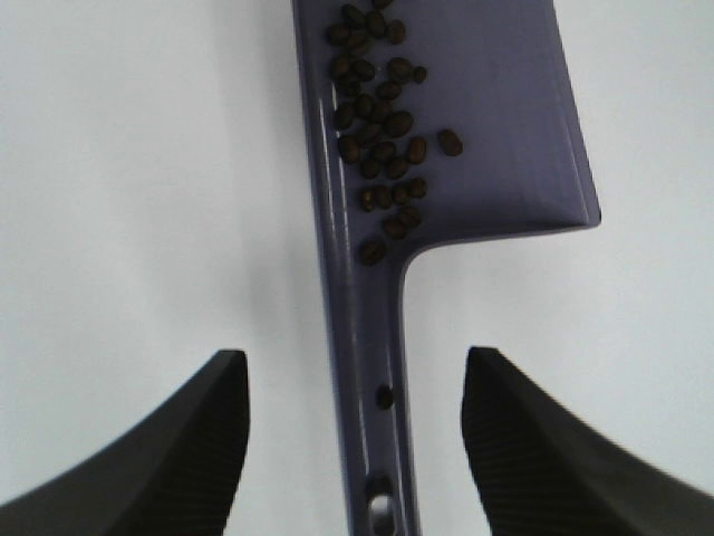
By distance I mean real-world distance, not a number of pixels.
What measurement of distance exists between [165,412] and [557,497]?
0.196 ft

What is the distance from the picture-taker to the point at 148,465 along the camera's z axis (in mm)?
74

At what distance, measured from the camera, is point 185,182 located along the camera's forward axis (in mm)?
224

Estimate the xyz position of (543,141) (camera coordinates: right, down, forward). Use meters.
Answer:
(0.079, -0.043, 0.231)

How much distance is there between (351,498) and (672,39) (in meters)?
0.24

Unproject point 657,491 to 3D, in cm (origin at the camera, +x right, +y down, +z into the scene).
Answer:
(3.7, 3.0, 6.8)

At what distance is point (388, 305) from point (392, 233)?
1.20 inches

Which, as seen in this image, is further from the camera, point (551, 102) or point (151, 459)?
point (551, 102)

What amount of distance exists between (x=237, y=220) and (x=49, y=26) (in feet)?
0.33

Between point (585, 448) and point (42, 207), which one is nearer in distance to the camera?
point (585, 448)

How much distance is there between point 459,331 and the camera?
0.785 ft

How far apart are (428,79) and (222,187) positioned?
0.10 meters

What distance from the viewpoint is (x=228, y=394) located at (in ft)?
0.33

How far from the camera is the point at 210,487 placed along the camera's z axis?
9.2cm

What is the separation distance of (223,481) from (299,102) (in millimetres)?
159

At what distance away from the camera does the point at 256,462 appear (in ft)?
0.78

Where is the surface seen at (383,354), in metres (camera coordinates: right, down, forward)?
(0.012, 0.047, 0.234)

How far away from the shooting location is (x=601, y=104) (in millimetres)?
234

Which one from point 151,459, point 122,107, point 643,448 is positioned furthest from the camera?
point 643,448

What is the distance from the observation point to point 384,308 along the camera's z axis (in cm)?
23.3

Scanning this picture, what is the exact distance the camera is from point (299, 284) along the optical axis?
232 mm

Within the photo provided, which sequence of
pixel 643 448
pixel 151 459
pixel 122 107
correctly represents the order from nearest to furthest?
pixel 151 459
pixel 122 107
pixel 643 448
